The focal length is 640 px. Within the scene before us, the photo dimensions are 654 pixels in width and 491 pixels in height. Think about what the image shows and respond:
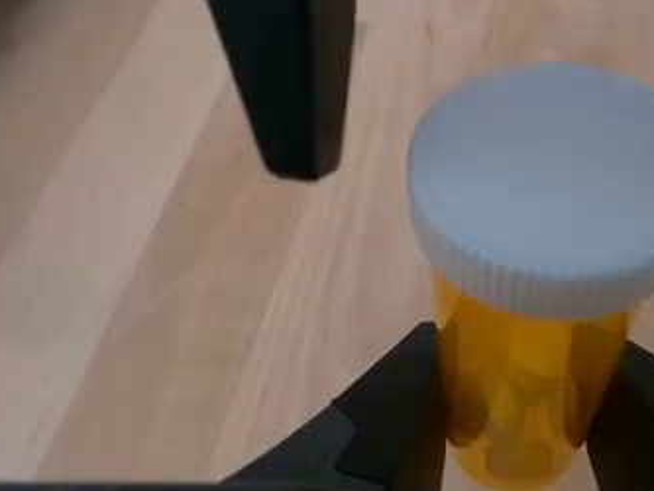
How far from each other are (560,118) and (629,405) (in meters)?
0.041

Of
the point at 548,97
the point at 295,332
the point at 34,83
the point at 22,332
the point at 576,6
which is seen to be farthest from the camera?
the point at 34,83

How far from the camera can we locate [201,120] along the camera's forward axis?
0.804 ft

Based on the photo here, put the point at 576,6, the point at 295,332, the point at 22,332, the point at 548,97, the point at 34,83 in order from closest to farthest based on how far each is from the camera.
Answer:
the point at 548,97 < the point at 295,332 < the point at 22,332 < the point at 576,6 < the point at 34,83

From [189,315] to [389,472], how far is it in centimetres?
15.1

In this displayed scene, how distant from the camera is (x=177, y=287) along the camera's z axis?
8.32 inches

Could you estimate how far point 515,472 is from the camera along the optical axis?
3.56 inches

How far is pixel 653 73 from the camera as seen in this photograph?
0.213 meters

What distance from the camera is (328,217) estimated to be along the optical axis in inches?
8.36

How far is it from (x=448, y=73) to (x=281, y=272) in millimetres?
96

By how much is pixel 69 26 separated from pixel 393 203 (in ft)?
0.547

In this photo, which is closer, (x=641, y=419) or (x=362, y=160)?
(x=641, y=419)

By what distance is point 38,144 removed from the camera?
256 millimetres

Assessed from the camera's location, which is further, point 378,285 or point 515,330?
point 378,285

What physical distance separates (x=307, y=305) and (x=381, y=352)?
28 millimetres

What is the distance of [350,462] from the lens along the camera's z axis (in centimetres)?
6.3

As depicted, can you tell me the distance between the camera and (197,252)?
0.709 feet

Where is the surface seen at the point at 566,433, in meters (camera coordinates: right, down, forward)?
(0.033, 0.026, 0.083)

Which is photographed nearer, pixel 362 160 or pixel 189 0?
pixel 362 160

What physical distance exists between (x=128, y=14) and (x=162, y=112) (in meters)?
0.060

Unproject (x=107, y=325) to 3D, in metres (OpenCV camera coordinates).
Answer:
(-0.065, 0.024, 0.210)

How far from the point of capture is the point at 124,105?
0.257 meters

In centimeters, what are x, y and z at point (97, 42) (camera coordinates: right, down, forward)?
(-9.0, -8.2, 27.9)
